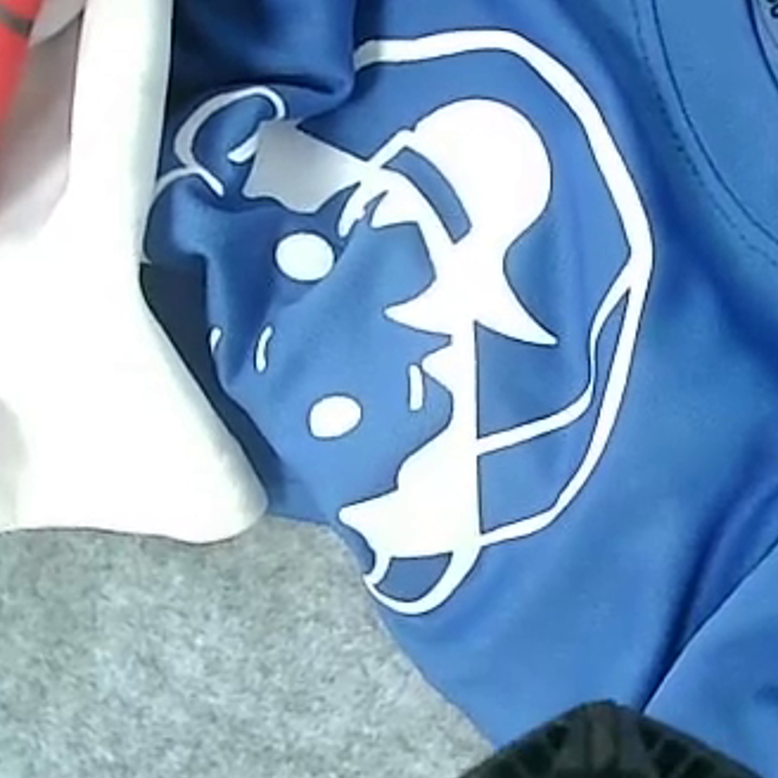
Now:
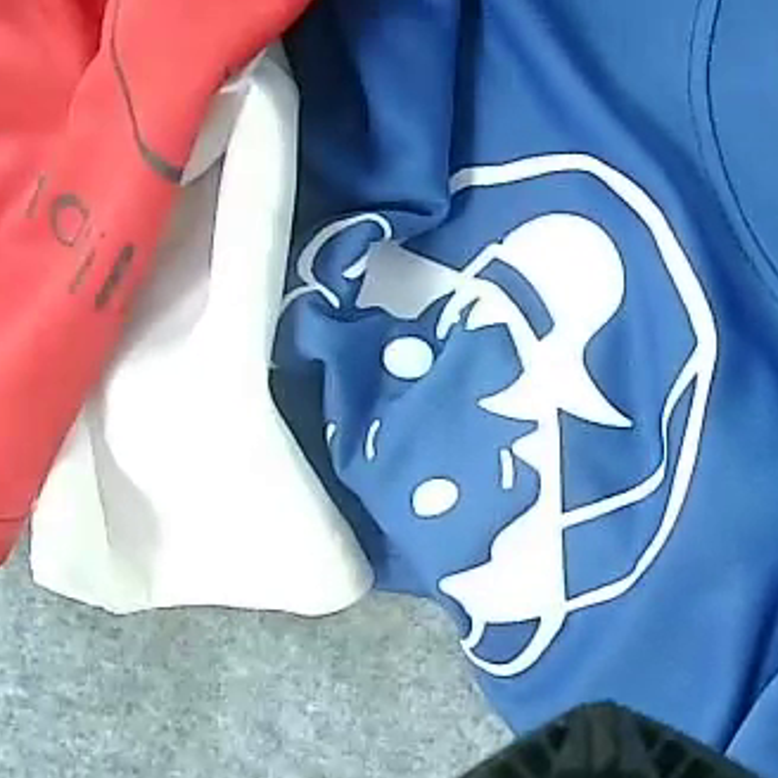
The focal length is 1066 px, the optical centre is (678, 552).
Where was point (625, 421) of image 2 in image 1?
[548, 337]
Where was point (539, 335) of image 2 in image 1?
[454, 237]
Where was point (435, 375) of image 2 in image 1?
[335, 279]
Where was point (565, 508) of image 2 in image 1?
[481, 433]
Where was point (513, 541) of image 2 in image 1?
[423, 468]
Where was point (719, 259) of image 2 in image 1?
[657, 159]
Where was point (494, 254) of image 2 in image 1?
[405, 143]
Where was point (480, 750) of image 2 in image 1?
[386, 691]
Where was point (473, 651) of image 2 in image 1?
[377, 587]
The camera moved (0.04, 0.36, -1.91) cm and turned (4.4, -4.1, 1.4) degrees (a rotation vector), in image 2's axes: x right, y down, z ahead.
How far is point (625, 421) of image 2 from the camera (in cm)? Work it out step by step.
In image 1: (548, 337)
Lens distortion: small
Without the rotation = (548, 337) rotated by (-4.4, 4.1, -1.4) degrees = (622, 424)
Shift in x = 622 - 625 = -3 px, too small to triangulate
Estimated depth ≈ 24.9 cm
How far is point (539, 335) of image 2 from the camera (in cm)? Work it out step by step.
In image 1: (454, 237)
Lens distortion: small
Without the rotation = (454, 237) rotated by (-4.4, 4.1, -1.4) degrees = (530, 332)
Shift in x = 530 - 539 = -9 px, too small to triangulate
Estimated depth ≈ 25.5 cm
